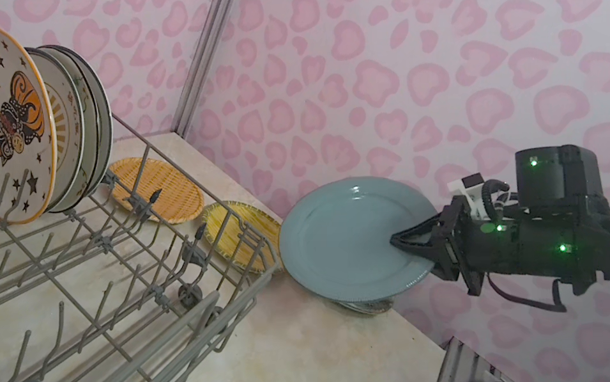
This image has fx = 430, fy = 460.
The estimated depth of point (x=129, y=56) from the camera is 793 millimetres.
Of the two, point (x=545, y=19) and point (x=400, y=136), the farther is point (x=400, y=136).
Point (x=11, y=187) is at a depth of 482 millimetres.
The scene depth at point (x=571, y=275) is 458 millimetres.
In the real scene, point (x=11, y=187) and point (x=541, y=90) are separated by 788 millimetres, point to point.
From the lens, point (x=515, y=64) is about 740 millimetres away.
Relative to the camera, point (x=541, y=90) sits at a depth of 735 millimetres.
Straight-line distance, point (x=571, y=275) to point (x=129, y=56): 758 millimetres.
